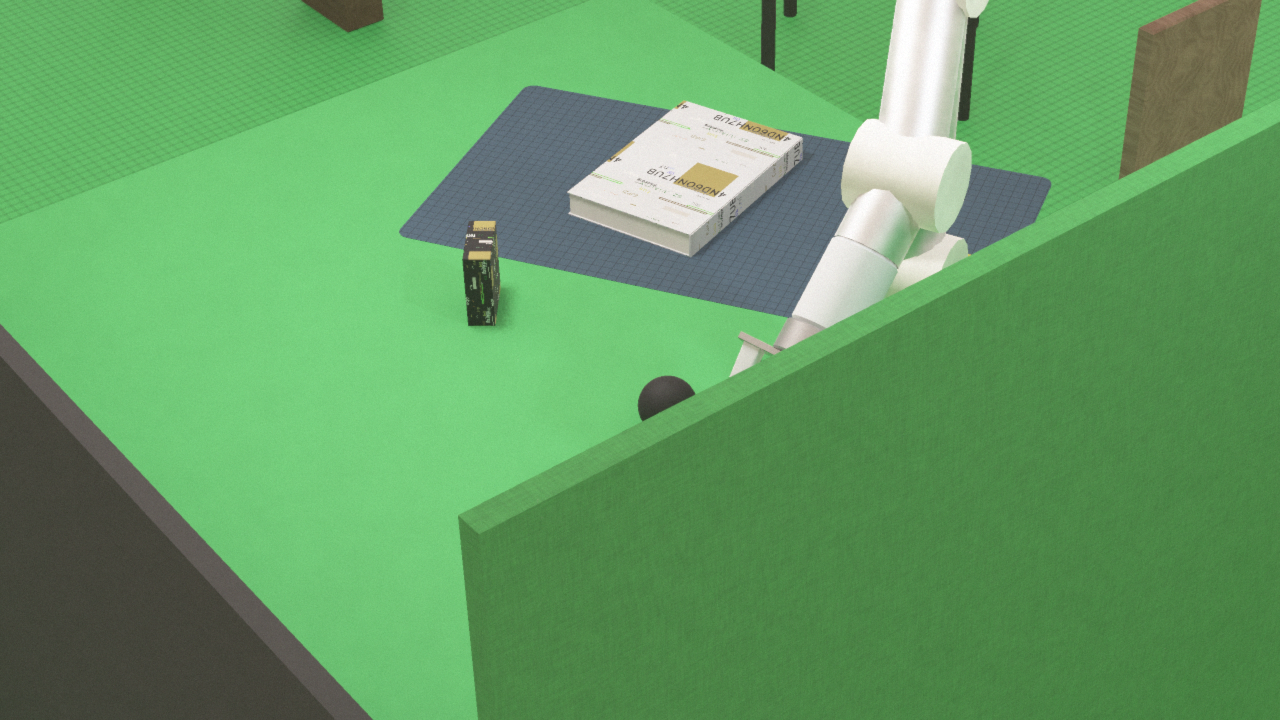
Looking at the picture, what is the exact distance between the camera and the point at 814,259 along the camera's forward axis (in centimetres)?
222.7

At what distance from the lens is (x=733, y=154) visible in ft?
7.695

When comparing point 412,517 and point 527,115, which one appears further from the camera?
point 527,115

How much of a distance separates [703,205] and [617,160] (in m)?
0.133

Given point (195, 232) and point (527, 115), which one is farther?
point (527, 115)

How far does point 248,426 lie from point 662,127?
637mm

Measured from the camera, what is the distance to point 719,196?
2.277 metres

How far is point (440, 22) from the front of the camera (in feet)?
14.653

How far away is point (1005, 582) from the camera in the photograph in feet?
4.919

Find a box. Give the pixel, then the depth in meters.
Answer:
[481, 273], 2.106 meters

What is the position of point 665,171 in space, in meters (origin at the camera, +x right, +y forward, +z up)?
(0.028, 2.320, 0.207)

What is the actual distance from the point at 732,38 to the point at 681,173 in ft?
6.956

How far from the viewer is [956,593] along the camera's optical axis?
146.3 centimetres

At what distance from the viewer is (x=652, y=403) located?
1964 millimetres

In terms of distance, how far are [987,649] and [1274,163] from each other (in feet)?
1.307

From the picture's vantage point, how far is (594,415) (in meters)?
2.024

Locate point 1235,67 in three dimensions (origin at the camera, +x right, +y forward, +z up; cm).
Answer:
(103.1, 366.0, 50.6)

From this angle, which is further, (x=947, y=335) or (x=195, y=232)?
(x=195, y=232)
